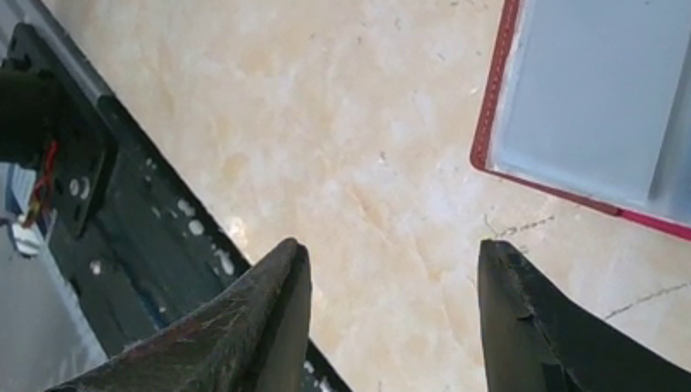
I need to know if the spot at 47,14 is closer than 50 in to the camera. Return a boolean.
True
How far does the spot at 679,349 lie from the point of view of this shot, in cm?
The spot at 679,349 has a depth from the camera of 20 cm.
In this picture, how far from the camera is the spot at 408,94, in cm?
Along the camera's viewing axis, the spot at 408,94 is 28 cm out.
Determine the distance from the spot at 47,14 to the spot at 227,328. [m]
In the real scene, the spot at 47,14 and the spot at 227,328 are separated by 0.53 m, point to point.
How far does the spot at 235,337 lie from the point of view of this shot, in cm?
From the lens, the spot at 235,337 is about 10 cm away.
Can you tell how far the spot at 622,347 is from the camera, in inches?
The estimated depth of the spot at 622,347 from the camera is 4 in.
